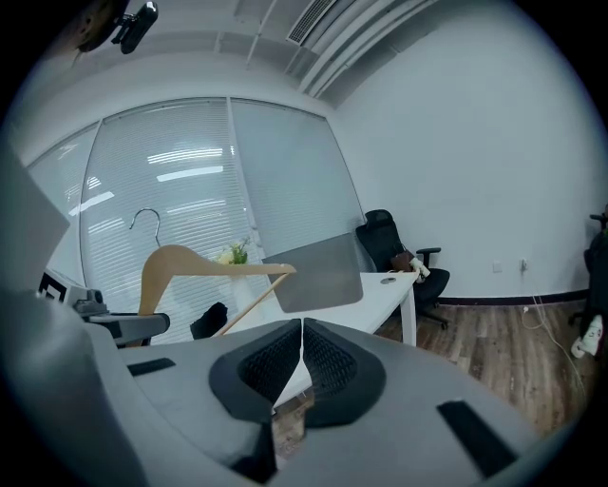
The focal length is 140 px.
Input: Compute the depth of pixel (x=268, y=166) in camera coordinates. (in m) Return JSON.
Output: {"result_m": 0.933}
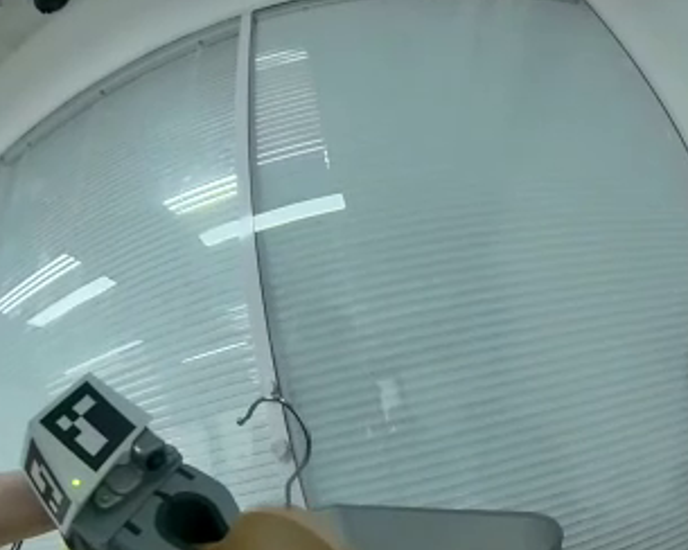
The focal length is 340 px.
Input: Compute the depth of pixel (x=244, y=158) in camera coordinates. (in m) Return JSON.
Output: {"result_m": 0.813}
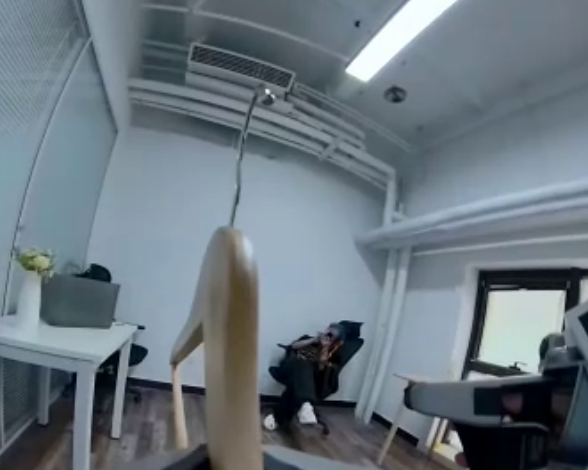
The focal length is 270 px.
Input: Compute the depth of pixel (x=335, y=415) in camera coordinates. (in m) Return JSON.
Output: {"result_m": 2.519}
